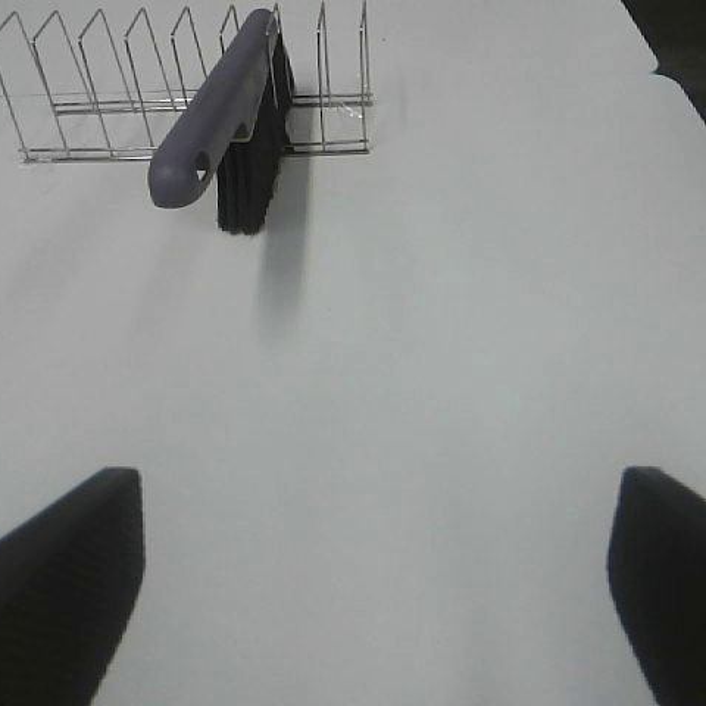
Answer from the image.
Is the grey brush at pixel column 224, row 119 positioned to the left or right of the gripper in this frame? left
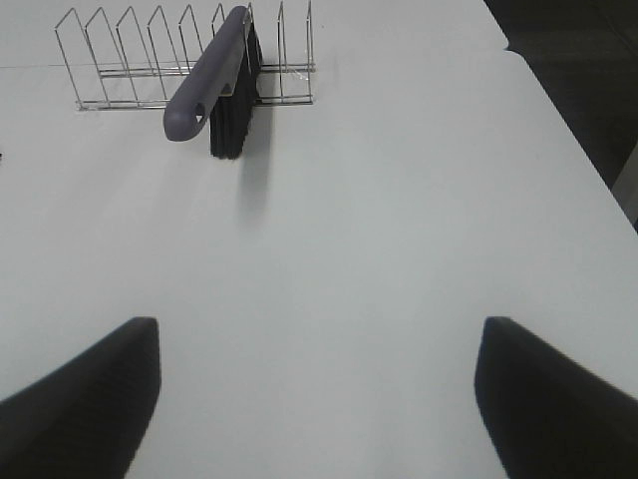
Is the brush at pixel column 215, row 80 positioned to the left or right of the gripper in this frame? left
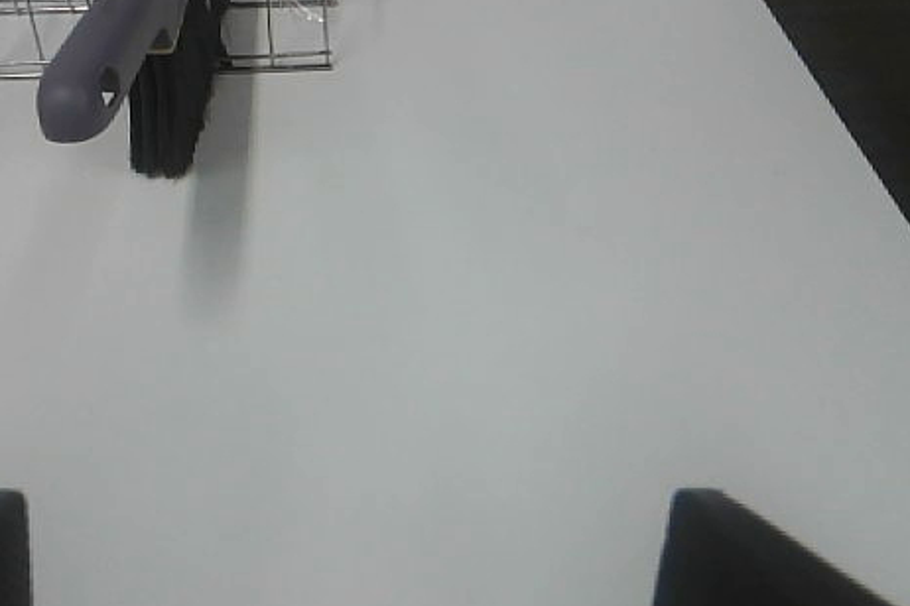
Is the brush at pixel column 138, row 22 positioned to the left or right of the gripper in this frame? left
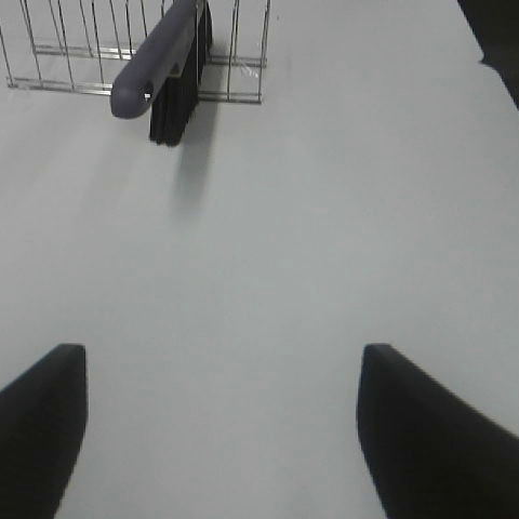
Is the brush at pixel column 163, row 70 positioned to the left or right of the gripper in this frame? left
